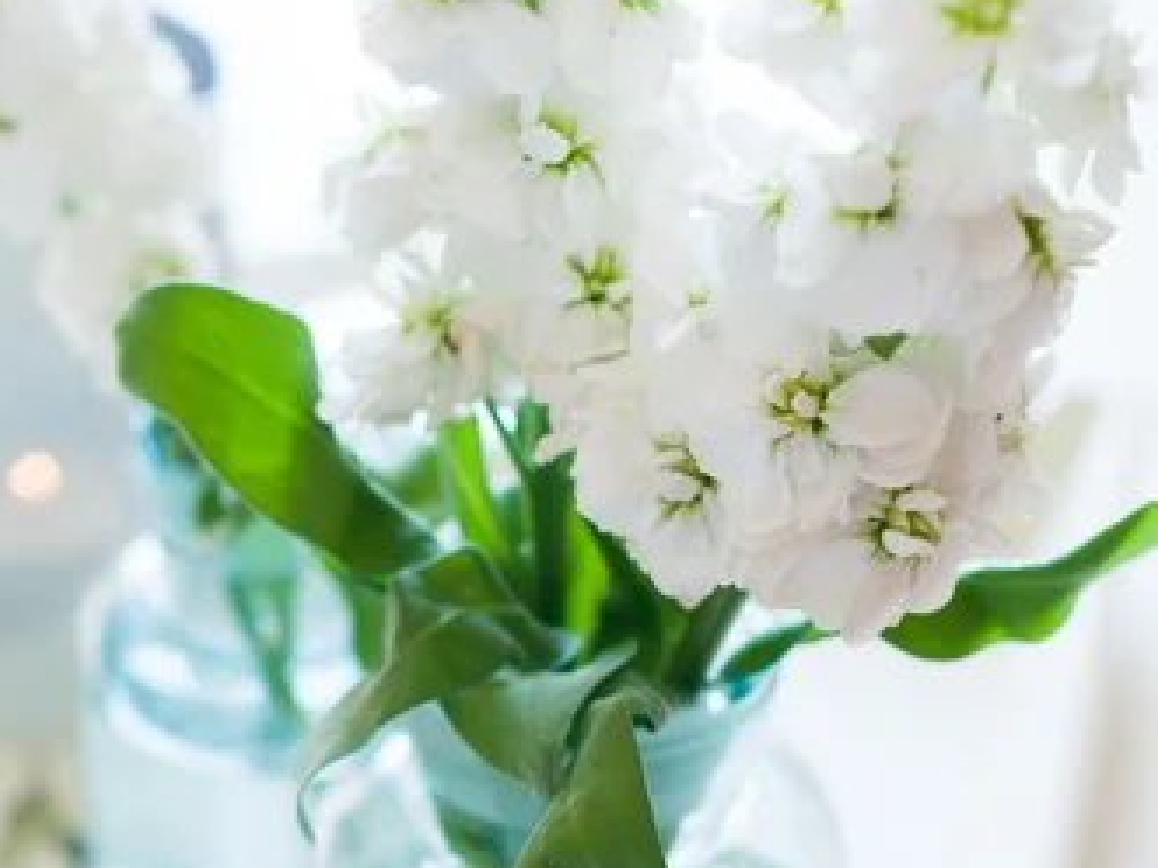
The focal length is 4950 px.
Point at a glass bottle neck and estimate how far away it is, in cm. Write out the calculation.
Pixel: (666, 754)
Opposite edges: (432, 792), (753, 754)
Size in pixels = sqrt((753 - 432)^2 + (792 - 754)^2) = 323 px
Real size ≈ 5.2 cm
Depth = focal length * real size / size in pixels = 4950 * 5.2 / 323 = 79.7 cm
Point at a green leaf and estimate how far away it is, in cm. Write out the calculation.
Pixel: (264, 421)
Opposite edges: (145, 295), (404, 568)
Size in pixels = sqrt((404 - 145)^2 + (568 - 295)^2) = 376 px
Real size ≈ 5.9 cm
Depth = focal length * real size / size in pixels = 4950 * 5.9 / 376 = 77.7 cm
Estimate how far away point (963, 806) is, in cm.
101.7
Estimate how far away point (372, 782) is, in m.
0.863
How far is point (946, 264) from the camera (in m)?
0.659
